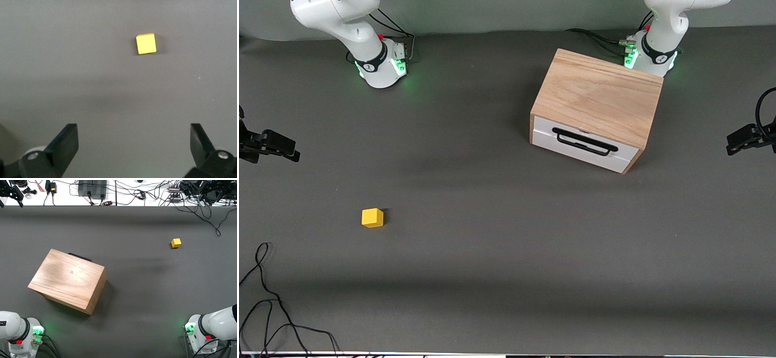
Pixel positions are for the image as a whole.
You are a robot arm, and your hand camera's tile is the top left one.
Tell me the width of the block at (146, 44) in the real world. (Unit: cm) 5.8 cm
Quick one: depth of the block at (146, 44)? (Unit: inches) Estimated at 21.1 in.
